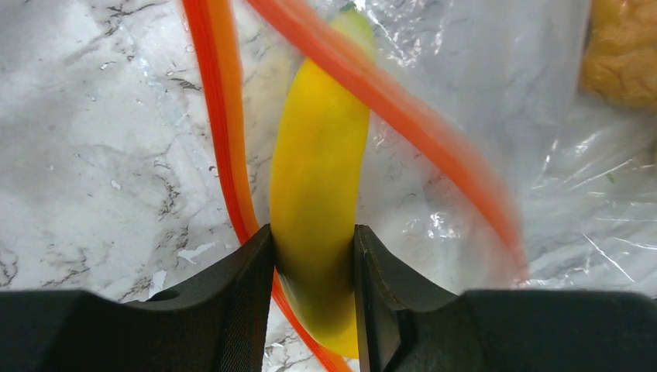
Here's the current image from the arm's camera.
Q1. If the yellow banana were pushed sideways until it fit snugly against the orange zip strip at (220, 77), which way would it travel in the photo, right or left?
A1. left

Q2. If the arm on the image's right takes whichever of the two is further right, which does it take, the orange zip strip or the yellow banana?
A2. the yellow banana

